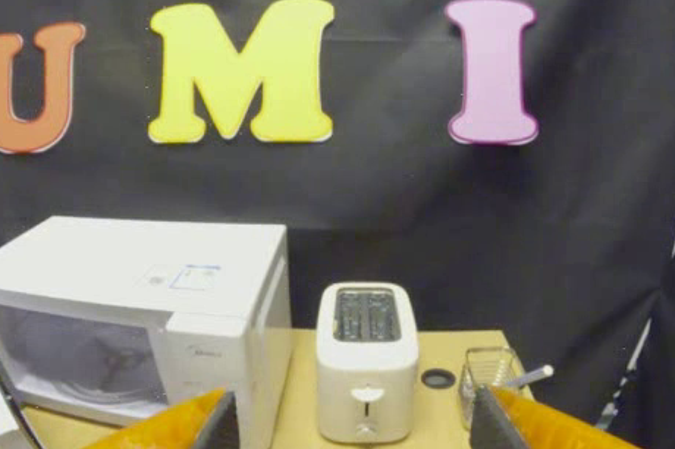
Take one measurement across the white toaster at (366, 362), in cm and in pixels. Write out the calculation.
Actual size ~ 11.7 cm
Opposite edges: (317, 362), (417, 362)
Size in the image = 417 - 317 = 100 px
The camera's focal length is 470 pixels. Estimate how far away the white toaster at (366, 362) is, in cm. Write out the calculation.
Depth = focal length * actual size / size in the image = 470 * 11.7 / 100 = 55.0 cm
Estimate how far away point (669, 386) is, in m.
0.816
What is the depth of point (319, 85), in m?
0.840
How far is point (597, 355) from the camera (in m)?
0.964
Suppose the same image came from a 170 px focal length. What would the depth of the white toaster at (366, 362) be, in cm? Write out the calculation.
Depth = focal length * actual size / size in the image = 170 * 11.7 / 100 = 19.9 cm
